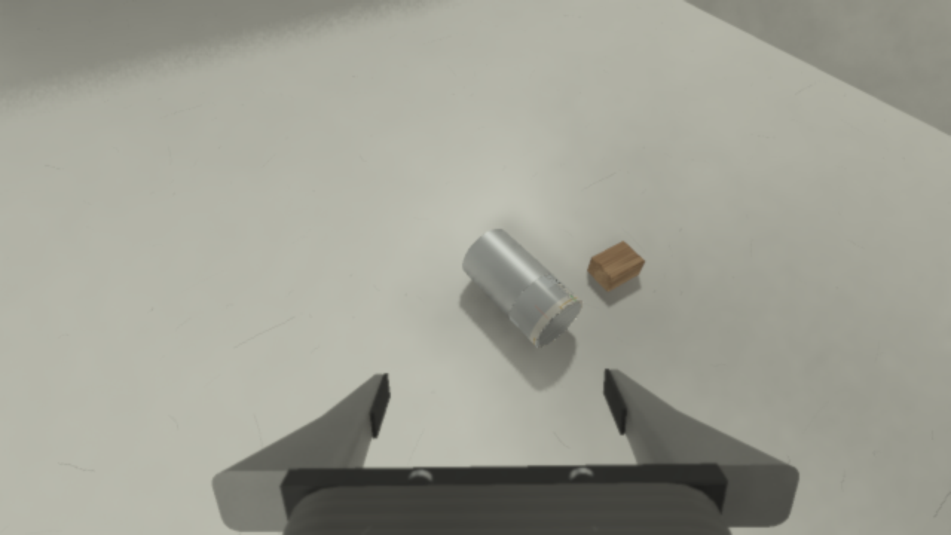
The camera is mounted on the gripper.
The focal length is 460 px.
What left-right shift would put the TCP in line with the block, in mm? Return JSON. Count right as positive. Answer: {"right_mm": 71}
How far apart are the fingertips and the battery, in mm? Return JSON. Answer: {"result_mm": 86}
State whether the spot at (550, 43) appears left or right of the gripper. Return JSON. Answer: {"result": "right"}
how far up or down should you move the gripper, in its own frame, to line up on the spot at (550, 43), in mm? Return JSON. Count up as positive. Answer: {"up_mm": 139}
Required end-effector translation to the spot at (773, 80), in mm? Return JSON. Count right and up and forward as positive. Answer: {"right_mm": 252, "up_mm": 104, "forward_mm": 316}
